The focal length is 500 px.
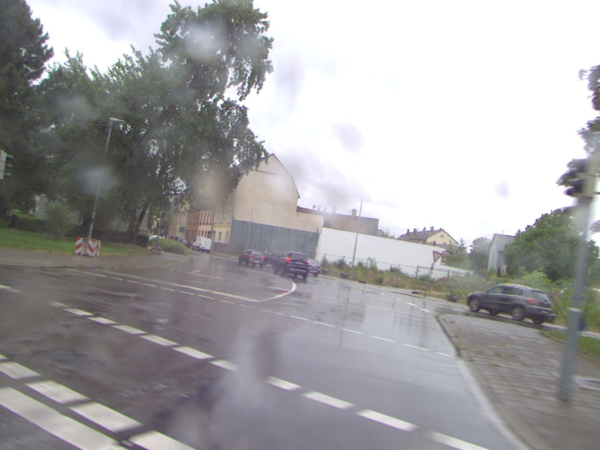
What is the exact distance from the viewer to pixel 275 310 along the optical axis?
11894 mm

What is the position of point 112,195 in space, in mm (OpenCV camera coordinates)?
(-13050, -1920, 34443)

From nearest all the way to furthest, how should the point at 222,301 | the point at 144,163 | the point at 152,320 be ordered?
the point at 152,320 < the point at 222,301 < the point at 144,163

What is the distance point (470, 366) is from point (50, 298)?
298 inches

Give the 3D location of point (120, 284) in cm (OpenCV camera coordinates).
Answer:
(-476, 153, 1308)

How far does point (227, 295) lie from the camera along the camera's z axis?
14.0 metres

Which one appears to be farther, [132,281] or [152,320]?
[132,281]

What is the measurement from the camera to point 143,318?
8196mm

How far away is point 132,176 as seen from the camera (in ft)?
132

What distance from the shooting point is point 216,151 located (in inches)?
1612

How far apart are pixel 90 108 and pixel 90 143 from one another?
2.29m

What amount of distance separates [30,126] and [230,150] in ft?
59.1

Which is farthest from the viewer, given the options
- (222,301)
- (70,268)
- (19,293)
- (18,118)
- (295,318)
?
(18,118)

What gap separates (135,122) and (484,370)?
31.1m

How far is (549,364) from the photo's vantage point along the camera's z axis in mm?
9290

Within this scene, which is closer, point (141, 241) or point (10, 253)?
point (10, 253)

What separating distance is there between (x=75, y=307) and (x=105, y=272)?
26.8 ft

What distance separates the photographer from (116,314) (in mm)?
8214

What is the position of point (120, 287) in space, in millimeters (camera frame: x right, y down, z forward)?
(-4540, 1530, 12461)

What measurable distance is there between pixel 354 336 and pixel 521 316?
17141mm

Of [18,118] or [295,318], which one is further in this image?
[18,118]

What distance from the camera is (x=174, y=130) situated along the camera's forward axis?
1453 inches

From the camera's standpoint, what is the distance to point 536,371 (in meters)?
8.45
